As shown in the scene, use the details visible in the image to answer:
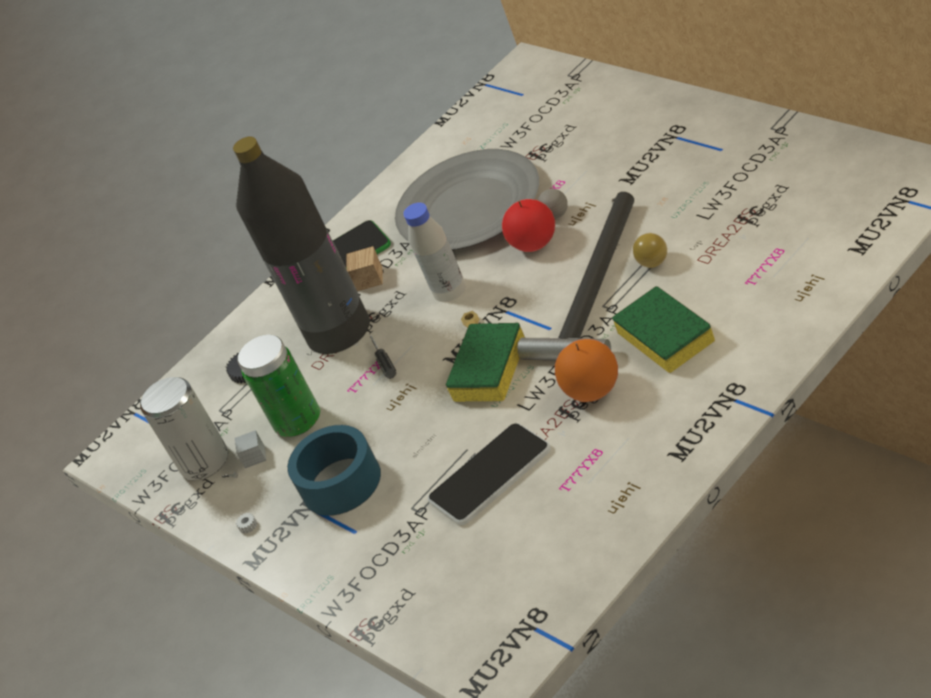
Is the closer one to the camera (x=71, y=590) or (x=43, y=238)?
(x=71, y=590)

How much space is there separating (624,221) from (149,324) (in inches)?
61.34

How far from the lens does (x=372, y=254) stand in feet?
7.802

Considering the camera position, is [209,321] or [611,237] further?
[209,321]

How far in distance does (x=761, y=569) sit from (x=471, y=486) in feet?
2.591

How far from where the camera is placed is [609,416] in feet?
6.826

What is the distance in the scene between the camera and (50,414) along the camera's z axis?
11.504 feet

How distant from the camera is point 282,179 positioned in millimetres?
2167

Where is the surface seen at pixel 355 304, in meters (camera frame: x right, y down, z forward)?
(-0.139, -0.057, 2.301)

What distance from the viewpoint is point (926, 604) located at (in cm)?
256.1

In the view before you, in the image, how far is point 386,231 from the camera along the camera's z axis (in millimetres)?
2467

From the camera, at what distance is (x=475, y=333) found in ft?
7.255

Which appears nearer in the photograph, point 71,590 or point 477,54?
point 71,590

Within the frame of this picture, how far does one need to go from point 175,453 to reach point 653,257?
0.626 metres

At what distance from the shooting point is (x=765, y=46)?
2.324 m

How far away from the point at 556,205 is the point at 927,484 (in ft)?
2.569

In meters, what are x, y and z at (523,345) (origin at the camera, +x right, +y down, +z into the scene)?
(0.069, -0.004, 2.176)
